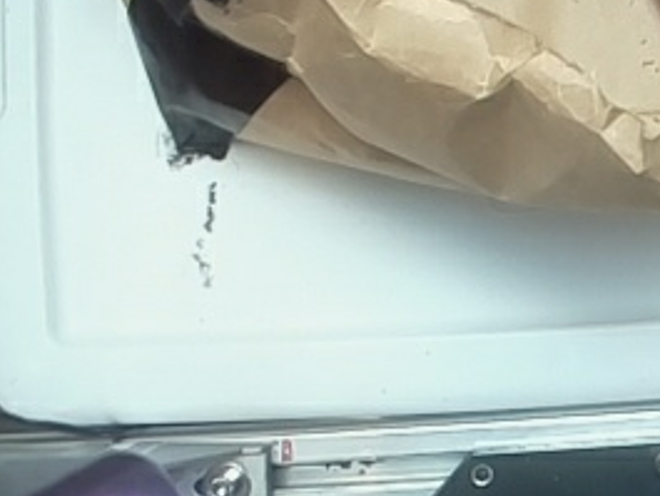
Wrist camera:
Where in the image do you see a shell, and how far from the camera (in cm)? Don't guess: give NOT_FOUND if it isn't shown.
NOT_FOUND
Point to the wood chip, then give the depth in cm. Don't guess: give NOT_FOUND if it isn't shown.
NOT_FOUND
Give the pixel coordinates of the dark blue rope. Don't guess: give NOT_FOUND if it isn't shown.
NOT_FOUND
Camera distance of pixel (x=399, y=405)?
It's 28.8 centimetres away.
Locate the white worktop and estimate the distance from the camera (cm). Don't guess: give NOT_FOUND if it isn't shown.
(x=541, y=290), 28.1 centimetres
